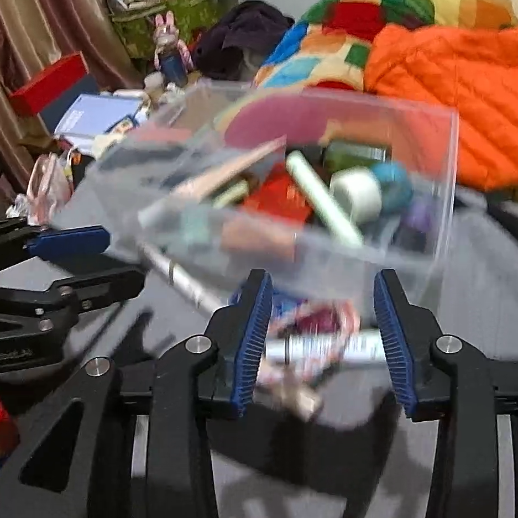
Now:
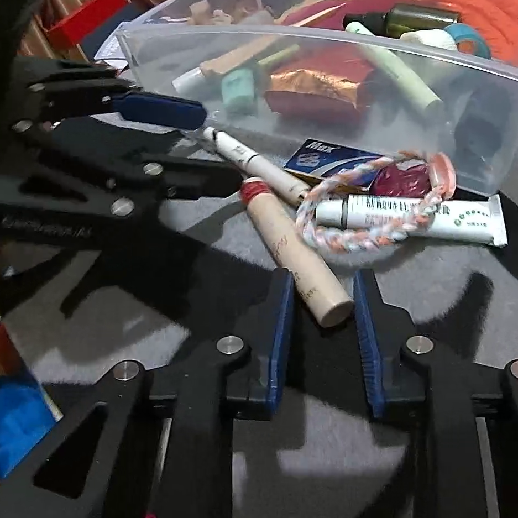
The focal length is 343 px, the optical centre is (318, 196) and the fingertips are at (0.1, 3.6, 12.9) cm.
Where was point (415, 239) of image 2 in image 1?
[332, 371]
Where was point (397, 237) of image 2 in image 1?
[315, 373]
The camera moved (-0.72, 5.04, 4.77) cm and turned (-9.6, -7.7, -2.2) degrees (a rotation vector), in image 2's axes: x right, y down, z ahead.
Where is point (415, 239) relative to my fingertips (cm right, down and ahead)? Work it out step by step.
Same point in image 1: (332, 371)
Lens distortion: too large to triangulate
Depth by eye ≈ 14.6 cm
Right of the camera ≈ 4.3 cm
Down from the camera ≈ 1.9 cm
Offset = (right, down, depth) - fingertips = (4.3, 1.9, 14.6) - (0.1, 3.6, 12.9) = (4.2, -1.7, 1.7) cm
Would closing now pinch that exact spot? no
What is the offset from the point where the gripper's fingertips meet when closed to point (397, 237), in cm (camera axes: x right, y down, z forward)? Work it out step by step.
Same point in image 1: (315, 373)
Lens distortion: too large to triangulate
Depth by eye ≈ 13.3 cm
Right of the camera = (x - centre x) · depth / focal length = (397 - 318) · 13.3 / 343 = 3.1 cm
Down from the camera = (y - centre y) · depth / focal length = (237 - 196) · 13.3 / 343 = 1.6 cm
Offset = (right, down, depth) - fingertips = (3.1, 1.6, 13.3) - (0.1, 3.6, 12.9) = (3.0, -2.0, 0.4) cm
Would closing now pinch that exact spot? no
